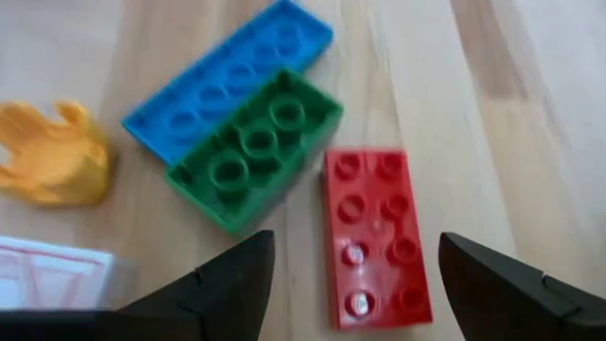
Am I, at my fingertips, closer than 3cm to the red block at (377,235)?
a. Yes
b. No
a
